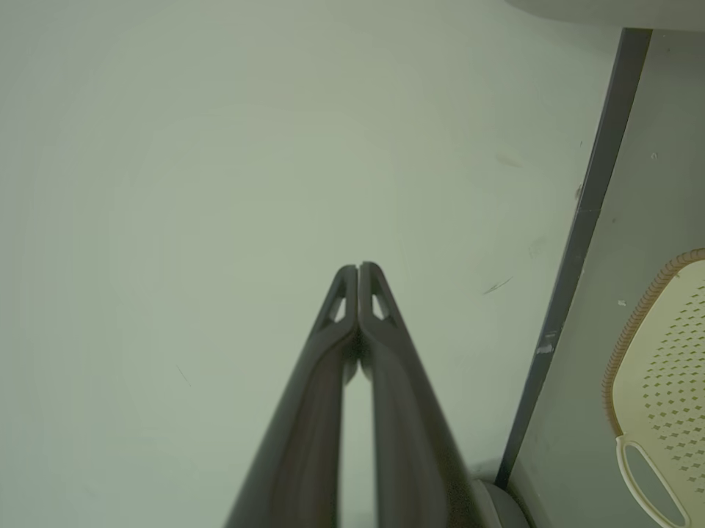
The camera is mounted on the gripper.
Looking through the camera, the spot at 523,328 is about 79 cm away.
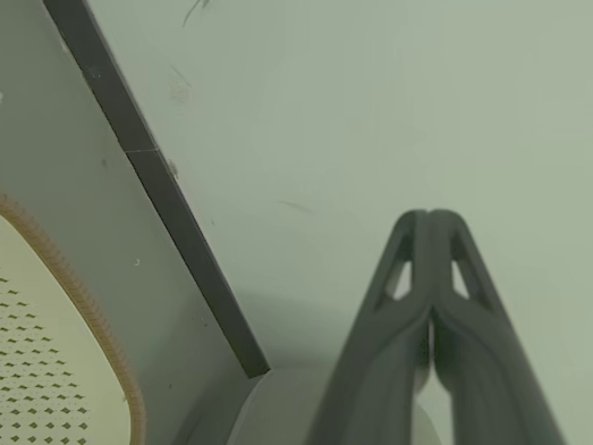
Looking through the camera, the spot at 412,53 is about 53 cm away.
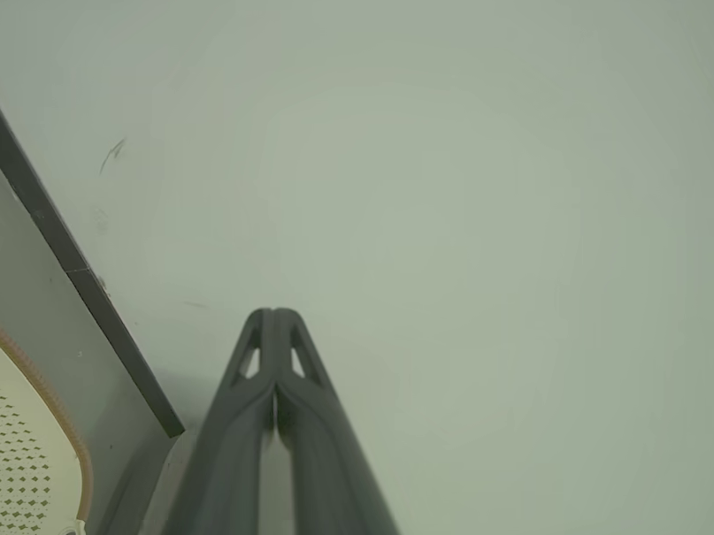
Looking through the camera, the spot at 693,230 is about 57 cm away.
